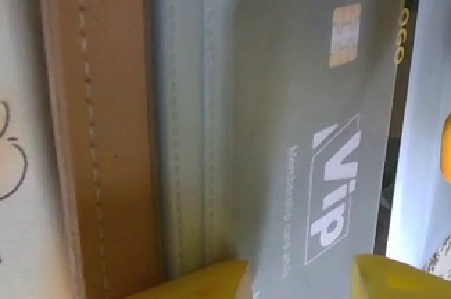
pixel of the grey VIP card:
(308, 170)
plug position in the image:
not found
